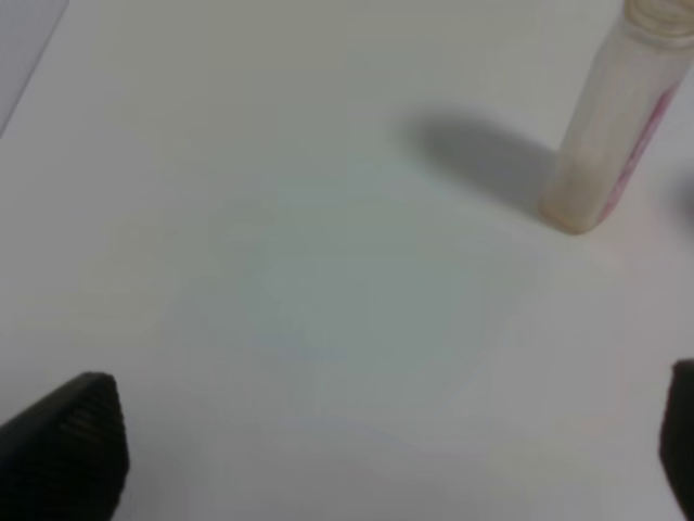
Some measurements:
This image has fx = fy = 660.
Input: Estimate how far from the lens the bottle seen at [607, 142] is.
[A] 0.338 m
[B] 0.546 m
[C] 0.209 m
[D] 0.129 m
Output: [A] 0.338 m
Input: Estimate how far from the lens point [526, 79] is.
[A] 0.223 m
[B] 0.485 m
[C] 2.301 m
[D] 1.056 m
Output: [B] 0.485 m
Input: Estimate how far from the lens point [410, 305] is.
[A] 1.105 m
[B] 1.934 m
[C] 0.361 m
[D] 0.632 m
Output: [C] 0.361 m
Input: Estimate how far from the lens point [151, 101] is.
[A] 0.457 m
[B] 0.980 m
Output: [A] 0.457 m
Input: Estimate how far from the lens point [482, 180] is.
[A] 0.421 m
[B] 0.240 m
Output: [A] 0.421 m
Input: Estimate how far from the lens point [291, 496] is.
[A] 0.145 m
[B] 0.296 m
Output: [B] 0.296 m
